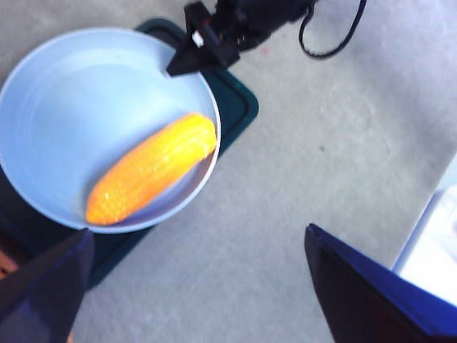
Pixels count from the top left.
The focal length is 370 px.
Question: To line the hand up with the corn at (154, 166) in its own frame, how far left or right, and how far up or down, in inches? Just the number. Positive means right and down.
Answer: [-1.6, 2.2]

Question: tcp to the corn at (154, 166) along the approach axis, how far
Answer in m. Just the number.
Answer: 0.189

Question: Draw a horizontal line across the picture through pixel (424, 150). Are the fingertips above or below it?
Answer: below

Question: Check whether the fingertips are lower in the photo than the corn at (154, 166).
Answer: yes

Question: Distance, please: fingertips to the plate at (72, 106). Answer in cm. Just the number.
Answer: 28.6

